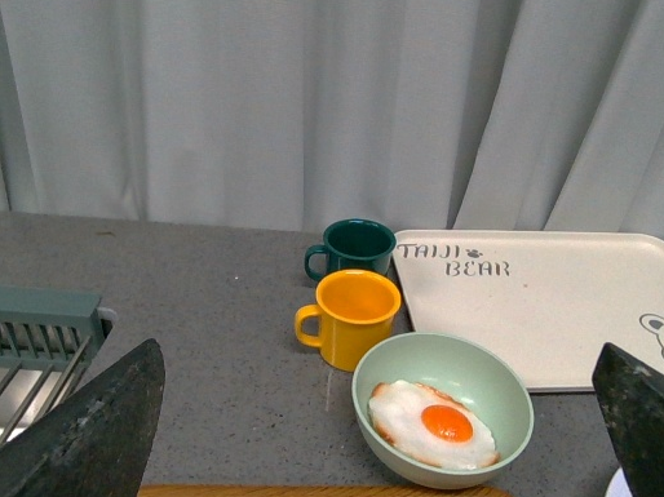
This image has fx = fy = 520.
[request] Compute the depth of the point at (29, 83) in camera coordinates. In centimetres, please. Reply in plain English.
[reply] The z-distance from the camera to the point at (29, 83) is 58.0 cm.
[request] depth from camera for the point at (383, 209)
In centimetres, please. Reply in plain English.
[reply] Looking through the camera, the point at (383, 209) is about 67.5 cm away.
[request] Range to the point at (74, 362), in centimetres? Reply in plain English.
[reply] The depth of the point at (74, 362) is 51.6 cm.
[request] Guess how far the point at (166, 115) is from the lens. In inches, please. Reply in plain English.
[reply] The point at (166, 115) lies at roughly 24.1 in from the camera.
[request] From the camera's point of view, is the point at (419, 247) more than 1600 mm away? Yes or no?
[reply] No
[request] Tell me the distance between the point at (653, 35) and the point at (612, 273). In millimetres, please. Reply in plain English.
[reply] distance from the point at (653, 35) to the point at (612, 273) is roughly 273 mm
